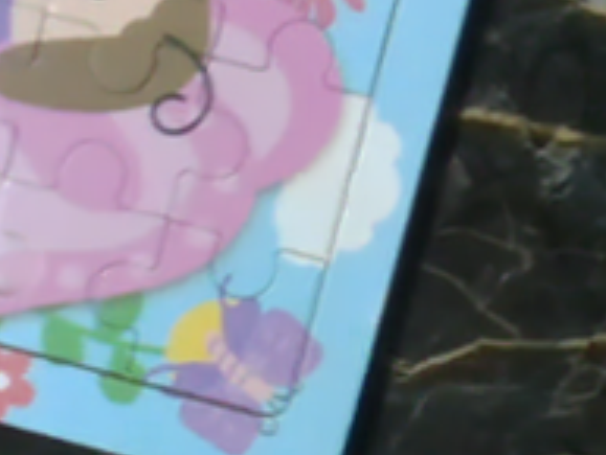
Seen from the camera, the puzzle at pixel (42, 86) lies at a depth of 26.9 centimetres.
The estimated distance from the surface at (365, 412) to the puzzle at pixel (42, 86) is 8.4 centimetres.
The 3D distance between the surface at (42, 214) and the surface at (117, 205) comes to 1.4 centimetres.
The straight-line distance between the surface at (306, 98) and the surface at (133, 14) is 3.5 centimetres.
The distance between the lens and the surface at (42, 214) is 26.8 centimetres.
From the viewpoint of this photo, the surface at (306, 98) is 26.2 centimetres away.
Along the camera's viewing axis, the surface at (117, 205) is 26.6 centimetres out.
